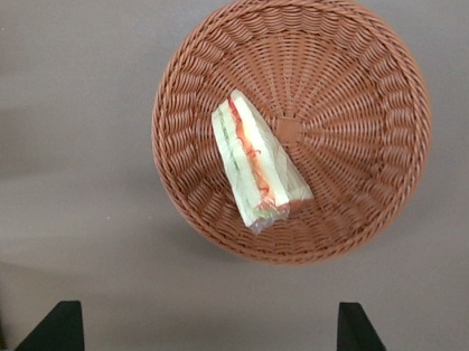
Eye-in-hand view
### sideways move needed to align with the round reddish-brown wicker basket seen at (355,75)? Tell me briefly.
About 13.5cm right.

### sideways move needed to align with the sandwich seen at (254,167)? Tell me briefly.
About 2.2cm right.

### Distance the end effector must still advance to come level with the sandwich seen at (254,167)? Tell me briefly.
Looks like 26.2cm.

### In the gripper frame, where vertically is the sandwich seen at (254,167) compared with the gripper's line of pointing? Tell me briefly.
Nudge it 1.2cm up.

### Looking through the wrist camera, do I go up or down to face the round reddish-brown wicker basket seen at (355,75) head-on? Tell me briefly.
In the picture, up.

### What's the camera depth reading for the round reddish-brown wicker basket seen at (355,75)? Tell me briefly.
Depth: 48.0cm.

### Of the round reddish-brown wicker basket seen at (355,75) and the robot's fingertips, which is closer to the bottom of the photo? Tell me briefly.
The robot's fingertips are closer to the bottom edge than the round reddish-brown wicker basket seen at (355,75).

